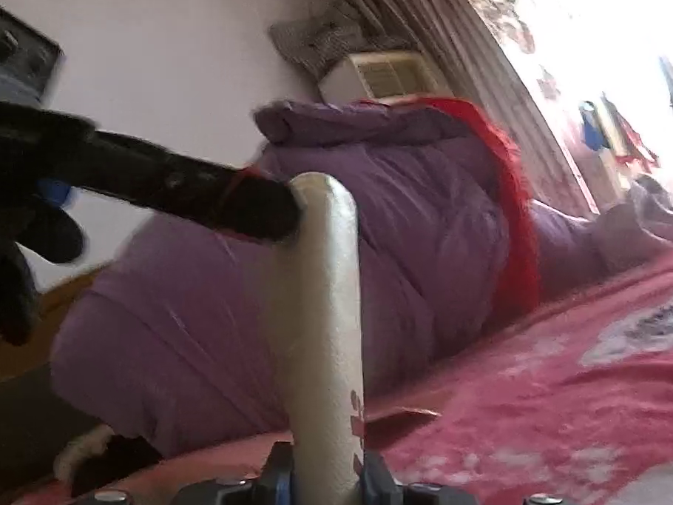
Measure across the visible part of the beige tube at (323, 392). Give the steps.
True span ≈ 1.9 cm
Edge pixels: (283, 394), (362, 391)
Span in pixels = √((362 − 283)² + (394 − 391)²) = 79 px
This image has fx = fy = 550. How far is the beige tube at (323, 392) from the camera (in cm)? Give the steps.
Distance = focal length × true span ÷ span in pixels = 550 × 1.9 ÷ 79 = 13.2 cm
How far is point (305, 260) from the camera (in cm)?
15.4
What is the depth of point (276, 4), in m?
2.543
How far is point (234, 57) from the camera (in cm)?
236.3
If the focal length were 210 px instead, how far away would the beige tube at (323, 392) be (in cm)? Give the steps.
Distance = focal length × true span ÷ span in pixels = 210 × 1.9 ÷ 79 = 5.1 cm
